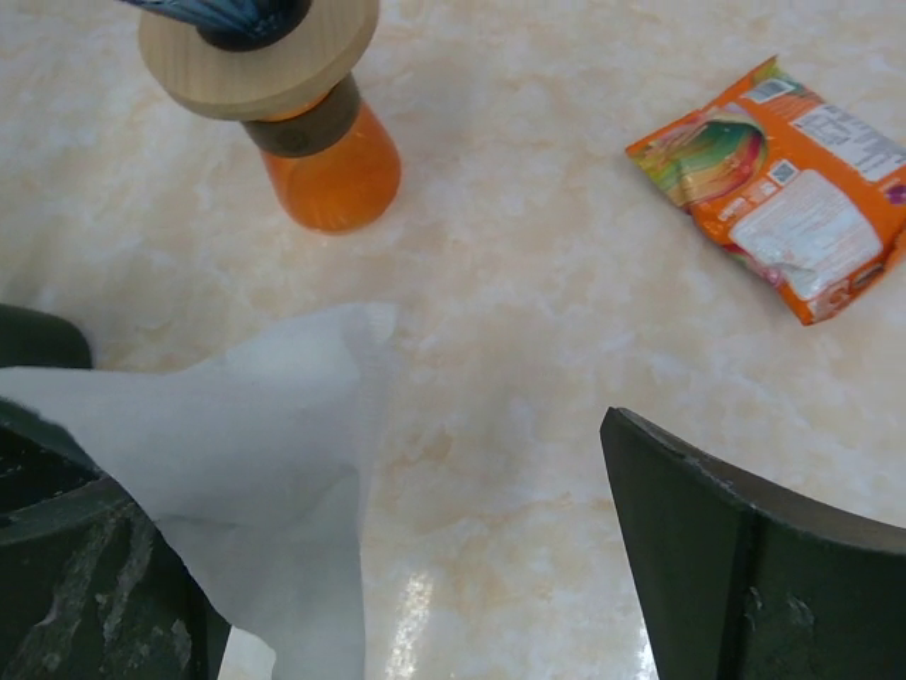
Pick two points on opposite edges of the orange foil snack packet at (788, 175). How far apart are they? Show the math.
Physical size: about 14.1 cm
Edge pixels: (710, 105), (889, 267)
Apparent size = sqrt((889 - 710)^2 + (267 - 105)^2) = 241 px
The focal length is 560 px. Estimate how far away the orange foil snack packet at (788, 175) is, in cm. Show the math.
Depth = focal length * physical size / apparent size = 560 * 14.1 / 241 = 32.8 cm
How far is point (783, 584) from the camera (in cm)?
7.1
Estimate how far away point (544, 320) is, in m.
0.346
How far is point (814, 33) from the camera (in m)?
0.386
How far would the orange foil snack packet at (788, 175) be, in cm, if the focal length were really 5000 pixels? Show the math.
Depth = focal length * physical size / apparent size = 5000 * 14.1 / 241 = 292.5 cm
